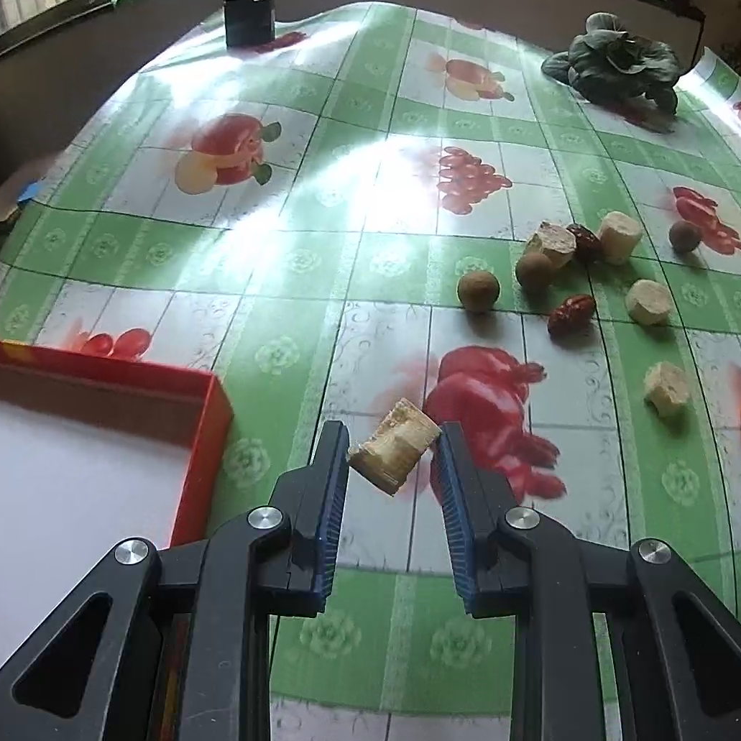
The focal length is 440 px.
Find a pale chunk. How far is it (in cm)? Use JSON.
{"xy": [385, 460], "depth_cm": 11.0}
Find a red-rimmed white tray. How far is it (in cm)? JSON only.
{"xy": [70, 453], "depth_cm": 17.1}
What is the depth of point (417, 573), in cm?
15.3
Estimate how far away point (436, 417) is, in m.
0.196
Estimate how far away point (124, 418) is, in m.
0.187
